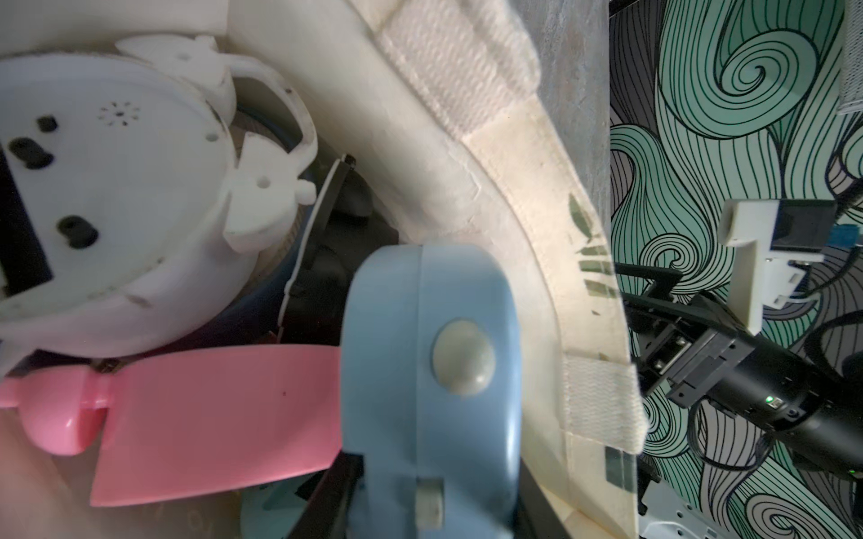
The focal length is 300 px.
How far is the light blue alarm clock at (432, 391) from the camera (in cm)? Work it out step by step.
Real size ≈ 4.3 cm
Edge pixels: (340, 391), (521, 391)
Size in the image = 521 − 340 = 181 px
Distance = focal length × real size ÷ size in the image = 300 × 4.3 ÷ 181 = 7.1 cm
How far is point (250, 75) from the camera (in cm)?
11.4
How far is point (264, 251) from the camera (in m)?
0.115
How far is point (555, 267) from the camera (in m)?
0.129
